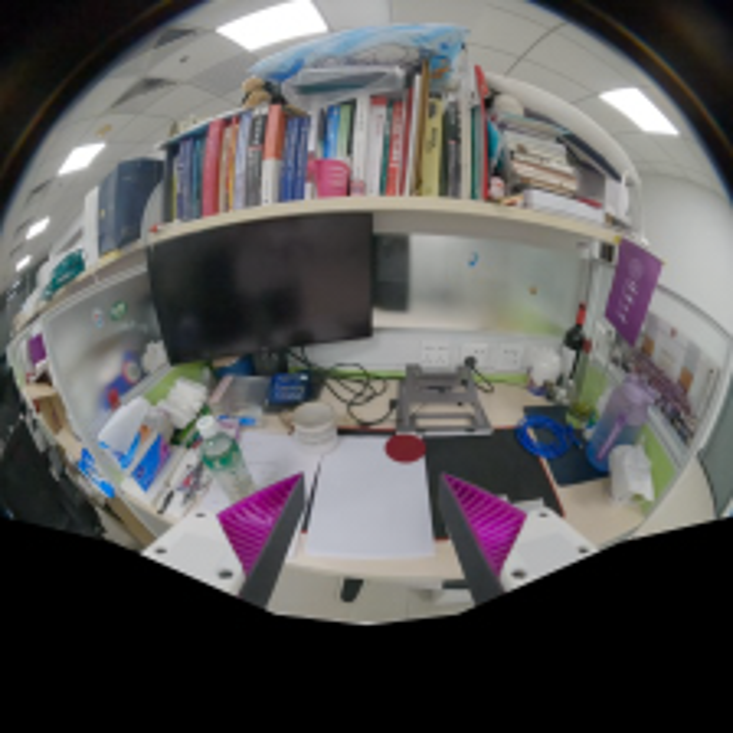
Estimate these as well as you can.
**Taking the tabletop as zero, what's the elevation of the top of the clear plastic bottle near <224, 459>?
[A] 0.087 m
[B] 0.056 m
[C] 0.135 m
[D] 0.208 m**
D

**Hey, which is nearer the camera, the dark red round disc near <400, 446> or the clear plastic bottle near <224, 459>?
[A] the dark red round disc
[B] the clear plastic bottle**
B

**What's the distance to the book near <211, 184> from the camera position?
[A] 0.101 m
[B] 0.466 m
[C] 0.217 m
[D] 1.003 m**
B

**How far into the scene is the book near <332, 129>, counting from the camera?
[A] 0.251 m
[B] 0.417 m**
B

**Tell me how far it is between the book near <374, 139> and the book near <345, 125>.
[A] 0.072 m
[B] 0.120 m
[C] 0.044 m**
A

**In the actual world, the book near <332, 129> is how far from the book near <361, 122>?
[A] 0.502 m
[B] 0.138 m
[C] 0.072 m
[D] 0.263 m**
C

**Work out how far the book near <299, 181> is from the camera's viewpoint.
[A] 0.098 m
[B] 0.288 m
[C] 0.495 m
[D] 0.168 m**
C

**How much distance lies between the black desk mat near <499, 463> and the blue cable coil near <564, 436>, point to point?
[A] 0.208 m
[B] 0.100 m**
A

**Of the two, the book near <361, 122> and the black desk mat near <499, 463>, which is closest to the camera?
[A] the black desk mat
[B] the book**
B

